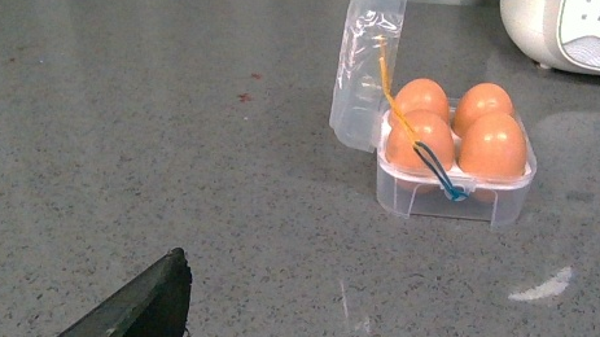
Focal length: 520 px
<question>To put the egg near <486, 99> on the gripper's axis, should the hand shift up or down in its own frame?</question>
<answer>down</answer>
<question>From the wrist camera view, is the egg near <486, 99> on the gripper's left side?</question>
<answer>Nope</answer>
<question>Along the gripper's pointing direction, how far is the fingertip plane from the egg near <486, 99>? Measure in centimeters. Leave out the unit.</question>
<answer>24.4</answer>
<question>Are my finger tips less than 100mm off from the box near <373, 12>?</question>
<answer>Nope</answer>
